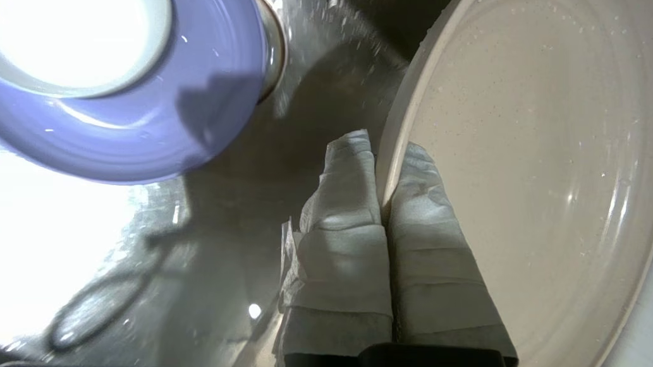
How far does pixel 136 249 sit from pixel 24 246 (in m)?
0.07

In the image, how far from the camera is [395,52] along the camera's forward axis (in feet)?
1.18

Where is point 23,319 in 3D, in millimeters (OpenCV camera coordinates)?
(-198, 89, 272)

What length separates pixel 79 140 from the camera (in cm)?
28.2

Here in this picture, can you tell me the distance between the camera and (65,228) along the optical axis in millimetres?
282

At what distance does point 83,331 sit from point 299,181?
0.610 ft

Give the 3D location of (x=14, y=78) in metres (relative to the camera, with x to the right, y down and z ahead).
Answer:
(-0.199, -0.067, 0.262)

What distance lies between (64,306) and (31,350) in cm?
3.1

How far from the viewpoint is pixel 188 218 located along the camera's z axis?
0.31m

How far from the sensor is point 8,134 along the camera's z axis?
0.27 meters

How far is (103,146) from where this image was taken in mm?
288

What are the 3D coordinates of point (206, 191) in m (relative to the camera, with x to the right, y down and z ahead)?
(-0.091, 0.006, 0.312)

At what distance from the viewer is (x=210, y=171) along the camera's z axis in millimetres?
312

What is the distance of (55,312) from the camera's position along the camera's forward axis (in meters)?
0.28

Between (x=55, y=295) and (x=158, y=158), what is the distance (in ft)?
0.37

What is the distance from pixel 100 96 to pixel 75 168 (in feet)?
0.17

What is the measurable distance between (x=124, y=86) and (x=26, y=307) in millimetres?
160

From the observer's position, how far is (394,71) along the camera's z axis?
14.25 inches
